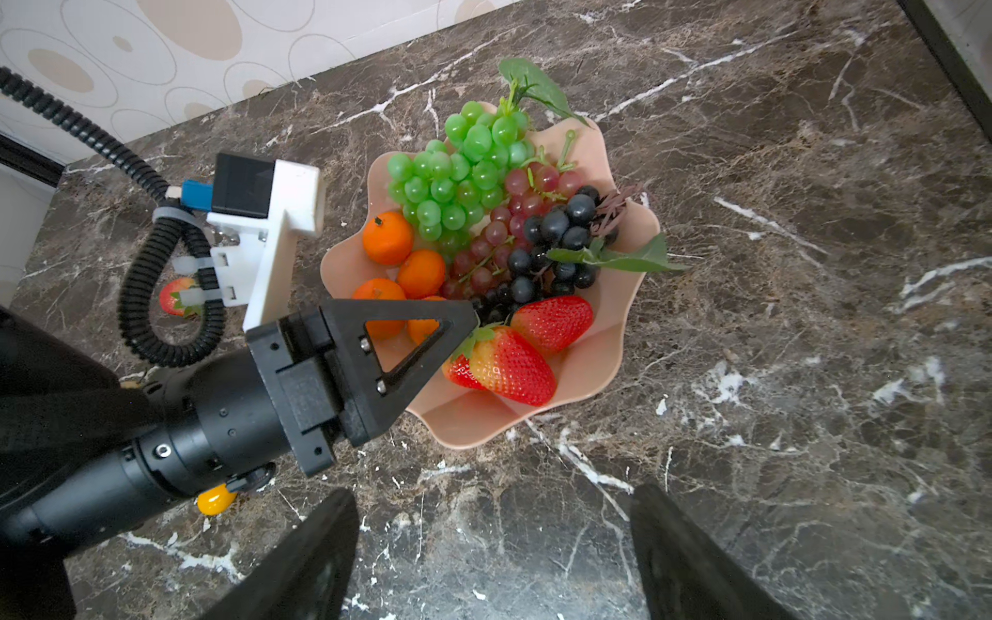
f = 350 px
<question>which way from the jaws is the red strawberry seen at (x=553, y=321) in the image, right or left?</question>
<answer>right</answer>
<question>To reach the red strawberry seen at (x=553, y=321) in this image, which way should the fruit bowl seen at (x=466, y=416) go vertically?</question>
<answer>up</answer>
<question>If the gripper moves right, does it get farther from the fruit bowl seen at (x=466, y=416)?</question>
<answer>yes</answer>
